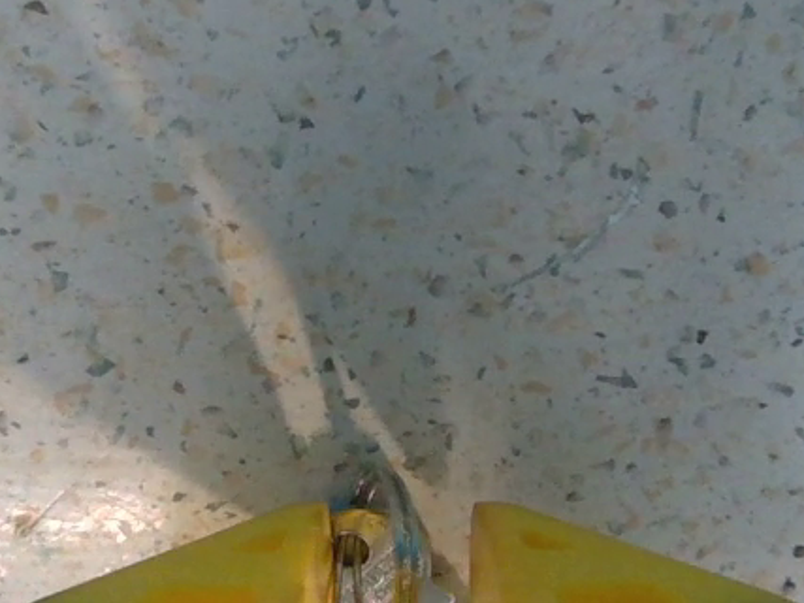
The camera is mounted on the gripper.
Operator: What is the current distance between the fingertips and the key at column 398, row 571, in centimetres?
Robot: 0.4 cm
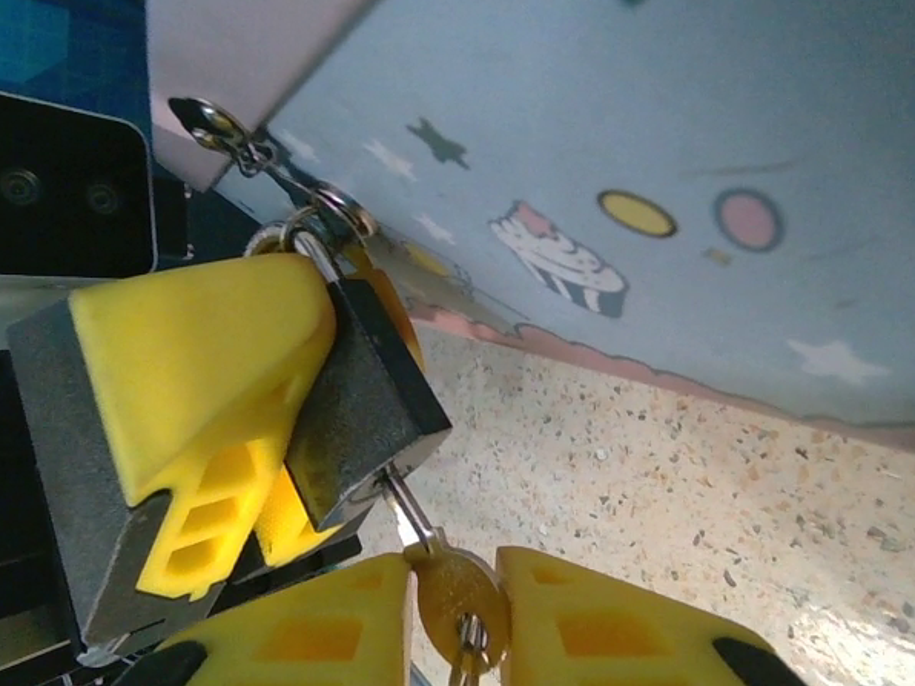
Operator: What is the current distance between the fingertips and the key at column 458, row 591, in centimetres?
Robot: 1.3 cm
